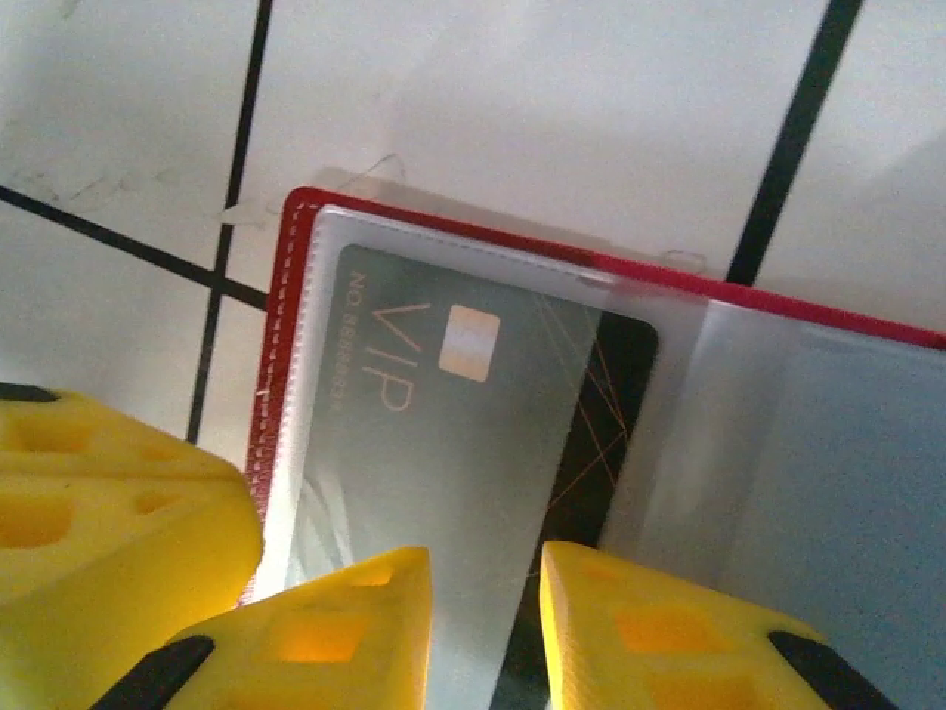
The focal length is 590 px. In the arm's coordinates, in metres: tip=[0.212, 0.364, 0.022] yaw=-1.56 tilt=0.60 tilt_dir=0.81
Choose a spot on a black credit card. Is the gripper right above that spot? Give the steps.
Black credit card: at (478, 400)
Spot straight below the gripper: (504, 560)
Offset right in the picture ≈ -0.004 m
Offset up in the picture ≈ 0.027 m
Picture right, in the arm's axes = (cos(yaw), sin(yaw)) = (cos(-1.56), sin(-1.56)) = (0.011, -1.000)
Picture up, in the arm's axes = (-sin(yaw), cos(yaw)) = (1.000, 0.011)
Move = offset right × picture right + offset up × picture up = -0.004 × (0.011, -1.000) + 0.027 × (1.000, 0.011) = (0.027, 0.004) m
Goal = tip + move = (0.212, 0.364) + (0.027, 0.004) = (0.239, 0.368) m
Distance to move = √(0.027² + 0.004²) = 0.027 m
Lined up (within 0.02 m)? 0.027 ≥ 0.02, so no
